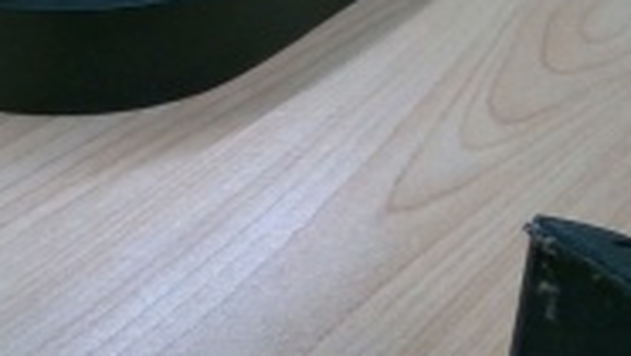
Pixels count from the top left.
**Tell me the distance from the viewpoint to the tray @ (127, 28).**
The camera is 162 mm from the tray @ (127, 28).

**how far away is the spot at pixel (66, 28) from the camera in this shot**
Roughly 157 mm from the viewpoint.

**If I drew a straight line from the tray @ (127, 28) to the spot at pixel (608, 42), how long would it be?**
Around 144 mm.

**What's the depth of the spot at pixel (249, 106) in this frame?**
The depth is 190 mm.

**How far is the spot at pixel (25, 25) from me, looking through this camera?**
It's roughly 154 mm from the lens.

